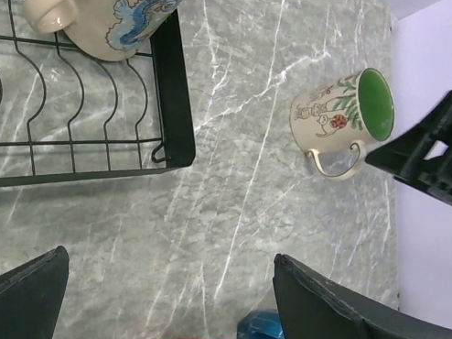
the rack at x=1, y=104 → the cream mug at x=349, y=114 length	0.415 m
